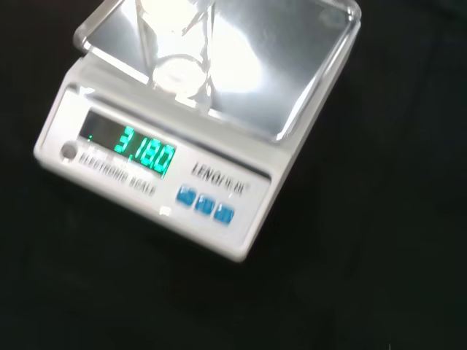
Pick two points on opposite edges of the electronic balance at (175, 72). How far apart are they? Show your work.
True size ≈ 19.3 cm
Edges: (80, 25), (305, 136)
Apparent size = sqrt((305 - 80)^2 + (136 - 25)^2) = 251 px
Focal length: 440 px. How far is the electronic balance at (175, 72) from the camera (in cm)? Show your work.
Distance = focal length * true size / apparent size = 440 * 19.3 / 251 = 33.8 cm
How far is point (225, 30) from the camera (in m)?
0.358
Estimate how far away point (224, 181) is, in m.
0.334
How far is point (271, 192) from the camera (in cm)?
32.7
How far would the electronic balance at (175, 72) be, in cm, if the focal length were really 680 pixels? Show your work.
Distance = focal length * true size / apparent size = 680 * 19.3 / 251 = 52.3 cm
